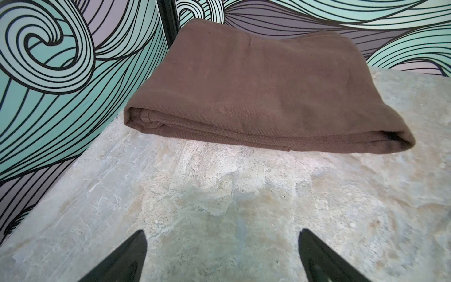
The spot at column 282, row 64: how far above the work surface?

3.5 centimetres

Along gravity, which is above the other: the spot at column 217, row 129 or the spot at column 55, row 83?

the spot at column 55, row 83

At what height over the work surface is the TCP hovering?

6.7 centimetres

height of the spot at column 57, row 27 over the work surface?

9.3 centimetres

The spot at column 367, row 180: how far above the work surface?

0.0 centimetres

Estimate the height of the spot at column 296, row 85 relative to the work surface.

3.0 centimetres

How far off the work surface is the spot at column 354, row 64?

4.7 centimetres

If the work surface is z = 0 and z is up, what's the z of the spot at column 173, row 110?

3.9 centimetres

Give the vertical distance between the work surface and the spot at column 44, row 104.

3.7 centimetres

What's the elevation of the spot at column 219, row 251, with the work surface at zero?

0.0 centimetres

